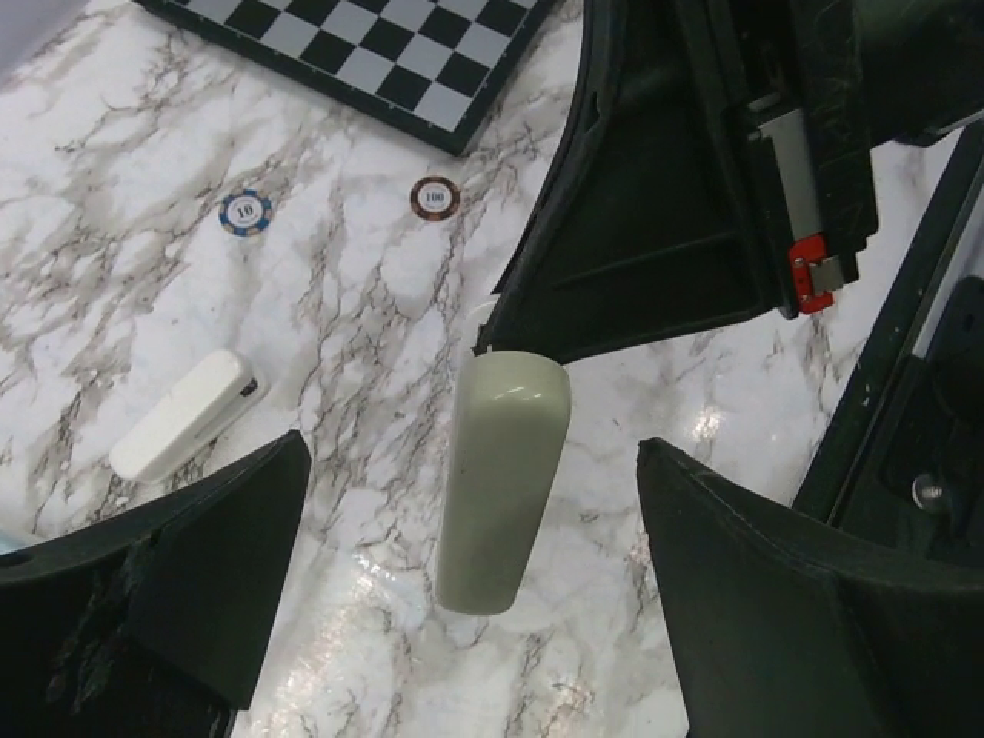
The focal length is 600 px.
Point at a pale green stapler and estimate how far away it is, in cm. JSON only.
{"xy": [500, 477], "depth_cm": 16.6}
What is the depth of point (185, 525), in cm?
9.1
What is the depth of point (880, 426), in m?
0.452
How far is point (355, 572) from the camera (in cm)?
40.0
